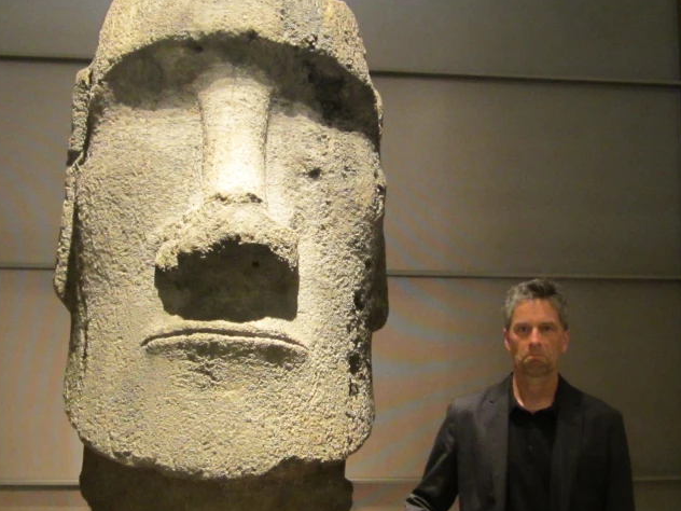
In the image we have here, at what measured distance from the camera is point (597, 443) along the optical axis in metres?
1.88

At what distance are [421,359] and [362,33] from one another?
1.06 m

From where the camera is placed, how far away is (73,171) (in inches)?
80.5

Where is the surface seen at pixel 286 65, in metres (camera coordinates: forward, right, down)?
(1.91, -0.11, -0.39)

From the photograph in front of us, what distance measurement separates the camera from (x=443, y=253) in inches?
117

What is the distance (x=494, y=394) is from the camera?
1.98 m

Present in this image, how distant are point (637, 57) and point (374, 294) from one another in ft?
5.28

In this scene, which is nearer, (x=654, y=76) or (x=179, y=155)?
(x=179, y=155)

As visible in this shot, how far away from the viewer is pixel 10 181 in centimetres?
287

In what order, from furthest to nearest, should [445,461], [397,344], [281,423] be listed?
[397,344] > [445,461] > [281,423]

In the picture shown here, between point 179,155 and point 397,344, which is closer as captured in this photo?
point 179,155

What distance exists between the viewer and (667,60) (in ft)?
10.4

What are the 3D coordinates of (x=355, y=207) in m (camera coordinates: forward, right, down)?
(1.90, 0.03, -0.10)

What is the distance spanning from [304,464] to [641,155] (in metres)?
1.98

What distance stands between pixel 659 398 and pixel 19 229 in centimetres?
212

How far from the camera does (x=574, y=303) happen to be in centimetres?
302

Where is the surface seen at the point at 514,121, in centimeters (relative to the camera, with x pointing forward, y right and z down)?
(306, 57, -44)

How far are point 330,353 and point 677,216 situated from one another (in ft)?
6.04

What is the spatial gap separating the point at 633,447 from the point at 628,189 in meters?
0.85

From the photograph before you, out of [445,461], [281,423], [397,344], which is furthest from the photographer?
[397,344]

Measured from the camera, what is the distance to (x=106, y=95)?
193 cm

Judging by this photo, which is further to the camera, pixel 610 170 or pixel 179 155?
pixel 610 170

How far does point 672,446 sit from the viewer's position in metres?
3.05
